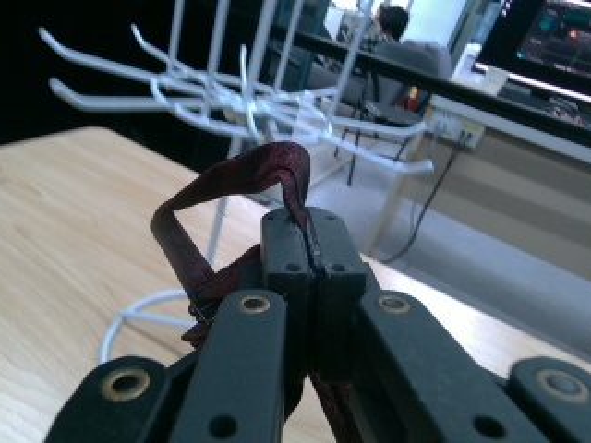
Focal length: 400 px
<question>Tell me how far into the scene point (342, 178) sits, measured from the camera.</question>
<answer>2418 mm</answer>
<question>Tell me how far into the scene point (19, 405) sits, measured from the camera.</question>
<answer>244 mm</answer>
<question>Tell me how far into the scene point (475, 242) sits, measured from the camera.</question>
<answer>2155 mm</answer>
<question>Tell me how far into the scene point (115, 255) sits, measured from the camera.</question>
<answer>384 mm</answer>
<question>Tell me how far into the scene point (481, 115) sits, measured from the camera.</question>
<answer>1325 mm</answer>
<question>Tell me how far into the scene point (63, 157) sits, measured from the camera.</question>
<answer>511 mm</answer>
